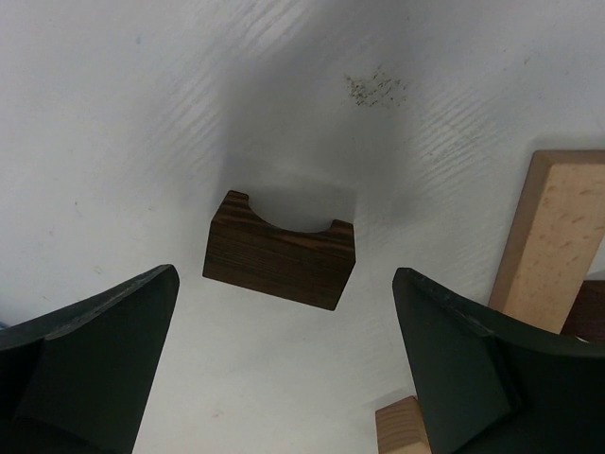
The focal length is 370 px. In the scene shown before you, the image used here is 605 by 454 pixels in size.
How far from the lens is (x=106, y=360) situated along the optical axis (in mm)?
97

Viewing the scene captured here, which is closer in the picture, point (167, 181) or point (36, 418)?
point (36, 418)

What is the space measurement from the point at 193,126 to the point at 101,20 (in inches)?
1.93

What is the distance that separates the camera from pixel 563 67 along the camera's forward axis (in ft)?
0.430

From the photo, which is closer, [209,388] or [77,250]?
[77,250]

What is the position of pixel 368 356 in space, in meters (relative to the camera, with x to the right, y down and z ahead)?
(0.041, 0.073, 0.218)

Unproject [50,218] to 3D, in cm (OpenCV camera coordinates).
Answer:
(-12.6, -0.7, 18.6)

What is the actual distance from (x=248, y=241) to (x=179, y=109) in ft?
0.202

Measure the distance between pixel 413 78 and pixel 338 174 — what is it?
47 mm

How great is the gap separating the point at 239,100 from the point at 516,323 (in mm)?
122

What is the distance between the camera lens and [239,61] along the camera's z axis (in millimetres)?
140

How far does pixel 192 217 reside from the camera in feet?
0.583

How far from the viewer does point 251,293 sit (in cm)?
20.0

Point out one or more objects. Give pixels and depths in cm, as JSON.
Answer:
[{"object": "tan bar", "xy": [554, 235], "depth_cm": 15.0}]

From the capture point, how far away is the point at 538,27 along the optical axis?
125mm

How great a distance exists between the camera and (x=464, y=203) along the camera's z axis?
0.530 ft

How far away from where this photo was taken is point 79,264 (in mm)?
200

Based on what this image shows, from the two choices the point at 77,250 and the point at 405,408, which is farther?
the point at 405,408
